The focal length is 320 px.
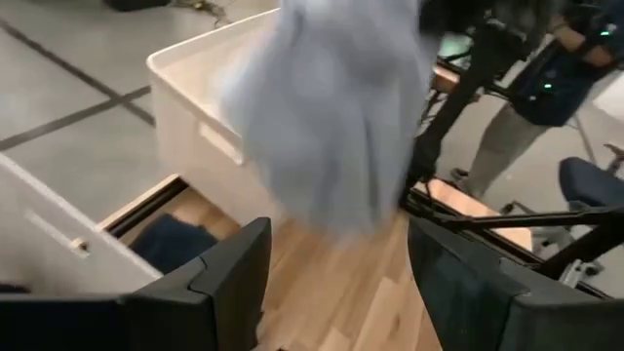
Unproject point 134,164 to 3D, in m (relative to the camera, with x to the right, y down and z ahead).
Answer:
(-0.983, -0.076, 1.711)

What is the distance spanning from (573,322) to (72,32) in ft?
10.80

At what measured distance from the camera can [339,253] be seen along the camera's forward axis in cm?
61.6

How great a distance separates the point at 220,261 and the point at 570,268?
0.82m

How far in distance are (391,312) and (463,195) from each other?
447 millimetres

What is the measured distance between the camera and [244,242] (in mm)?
83

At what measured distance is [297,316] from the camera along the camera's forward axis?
50.2 cm

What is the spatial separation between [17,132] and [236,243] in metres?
2.21

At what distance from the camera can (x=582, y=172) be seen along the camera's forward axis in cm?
204.6

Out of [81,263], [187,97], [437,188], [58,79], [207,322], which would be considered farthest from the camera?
[58,79]

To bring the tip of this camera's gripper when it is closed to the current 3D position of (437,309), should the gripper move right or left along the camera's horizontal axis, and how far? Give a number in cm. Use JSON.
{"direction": "right", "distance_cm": 2.3}

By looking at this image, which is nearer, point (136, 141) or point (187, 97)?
point (187, 97)

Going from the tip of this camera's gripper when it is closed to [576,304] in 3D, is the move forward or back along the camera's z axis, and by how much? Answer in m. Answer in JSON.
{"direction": "back", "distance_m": 0.062}

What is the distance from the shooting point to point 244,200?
51.1 centimetres

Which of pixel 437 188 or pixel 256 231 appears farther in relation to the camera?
pixel 437 188

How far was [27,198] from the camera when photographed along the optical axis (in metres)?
0.29

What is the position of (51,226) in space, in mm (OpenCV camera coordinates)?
(-258, 47, 305)

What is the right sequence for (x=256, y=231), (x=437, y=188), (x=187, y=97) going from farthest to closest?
(x=437, y=188) > (x=187, y=97) > (x=256, y=231)

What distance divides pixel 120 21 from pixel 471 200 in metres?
3.22

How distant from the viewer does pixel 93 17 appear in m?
2.69

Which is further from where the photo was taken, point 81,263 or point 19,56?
point 19,56

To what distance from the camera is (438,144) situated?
66.3 centimetres

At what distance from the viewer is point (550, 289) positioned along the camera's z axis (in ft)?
0.20

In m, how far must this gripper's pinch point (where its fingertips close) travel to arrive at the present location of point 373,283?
0.52

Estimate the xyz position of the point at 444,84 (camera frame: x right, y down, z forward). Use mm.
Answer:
(663, -480, 1606)

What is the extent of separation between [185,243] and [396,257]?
1.340 feet

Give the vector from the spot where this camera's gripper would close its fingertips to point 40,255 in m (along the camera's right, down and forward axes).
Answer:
(-0.304, 0.064, 0.226)
